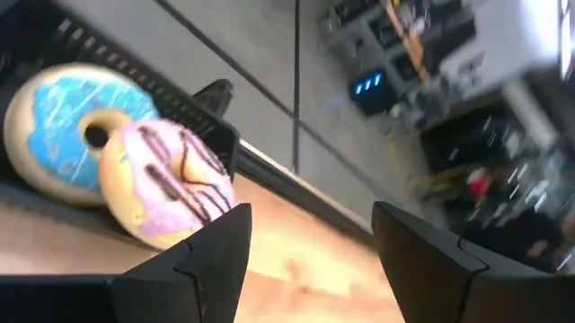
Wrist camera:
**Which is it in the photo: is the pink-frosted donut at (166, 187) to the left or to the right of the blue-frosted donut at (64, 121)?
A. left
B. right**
B. right

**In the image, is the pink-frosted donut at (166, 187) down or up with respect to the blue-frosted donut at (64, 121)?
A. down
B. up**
A. down

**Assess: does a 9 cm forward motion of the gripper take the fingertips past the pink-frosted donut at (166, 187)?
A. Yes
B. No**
A. Yes

